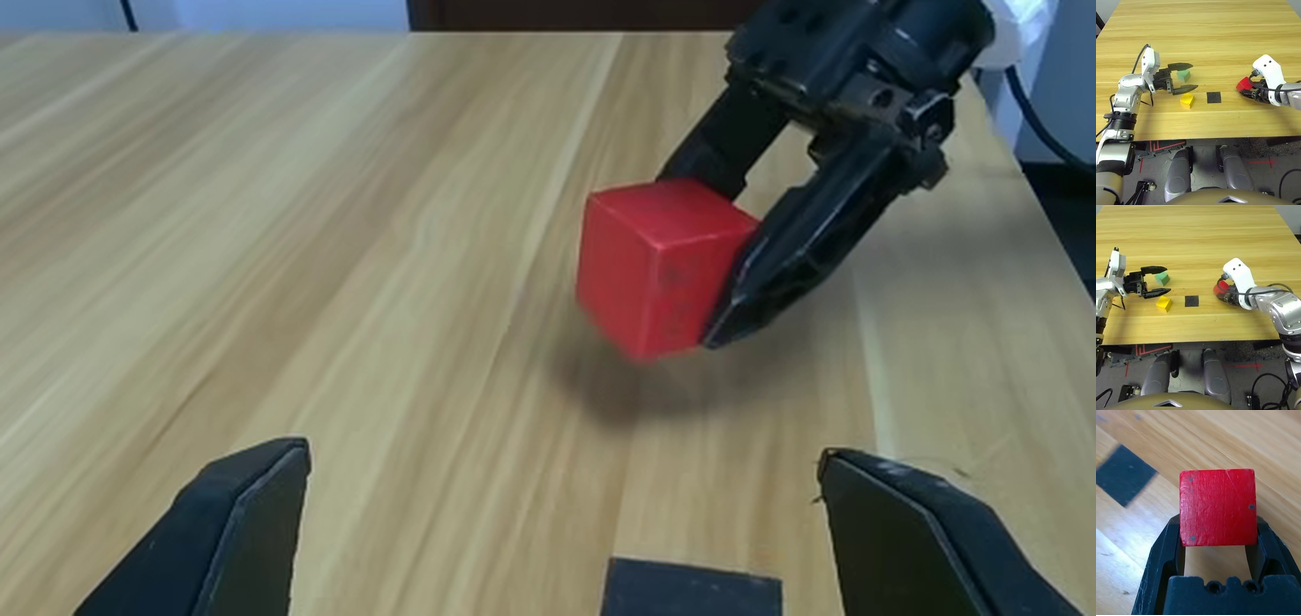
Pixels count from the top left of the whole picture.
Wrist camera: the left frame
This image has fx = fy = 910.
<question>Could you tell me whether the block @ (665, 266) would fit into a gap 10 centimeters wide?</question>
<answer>yes</answer>
